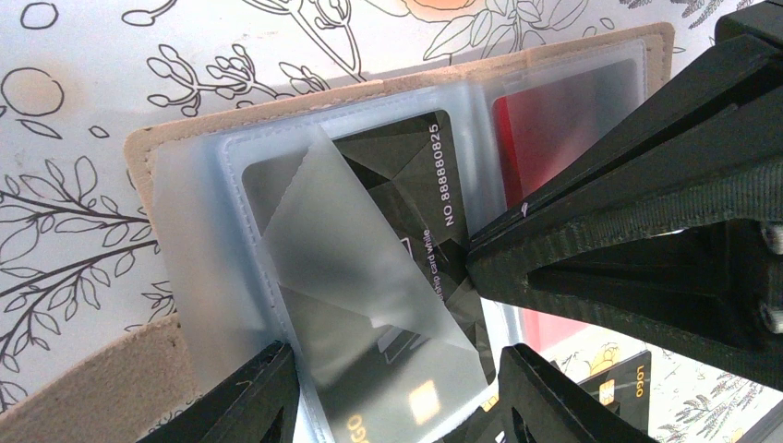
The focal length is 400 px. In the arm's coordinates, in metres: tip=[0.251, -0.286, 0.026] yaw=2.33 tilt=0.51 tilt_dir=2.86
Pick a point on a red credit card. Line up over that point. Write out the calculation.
Red credit card: pixel (526, 120)
Where the gripper would land: (387, 350)
Error right in the image: about 0.047 m
Error up in the image: about 0.057 m
Image right, in the arm's axes = (cos(yaw), sin(yaw)) = (cos(2.33), sin(2.33)) = (-0.688, 0.725)
Image up, in the arm's axes = (-sin(yaw), cos(yaw)) = (-0.725, -0.688)
Move = error right * image right + error up * image up = 0.047 * (-0.688, 0.725) + 0.057 * (-0.725, -0.688) = (-0.074, -0.005) m
Goal = tip + move = (0.251, -0.286) + (-0.074, -0.005) = (0.177, -0.291) m
Length of the move = sqrt((-0.074)^2 + (-0.005)^2) = 0.074 m
Already lined up (within 0.02 m)? 0.074 >= 0.02, so no
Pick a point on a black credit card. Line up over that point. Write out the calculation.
Black credit card: pixel (388, 175)
Where the gripper would land: (387, 350)
Error right in the image: about 0.002 m
Error up in the image: about 0.044 m
Image right, in the arm's axes = (cos(yaw), sin(yaw)) = (cos(2.33), sin(2.33)) = (-0.688, 0.725)
Image up, in the arm's axes = (-sin(yaw), cos(yaw)) = (-0.725, -0.688)
Move = error right * image right + error up * image up = 0.002 * (-0.688, 0.725) + 0.044 * (-0.725, -0.688) = (-0.033, -0.029) m
Goal = tip + move = (0.251, -0.286) + (-0.033, -0.029) = (0.218, -0.315) m
Length of the move = sqrt((-0.033)^2 + (-0.029)^2) = 0.044 m
Already lined up (within 0.02 m)? 0.044 >= 0.02, so no
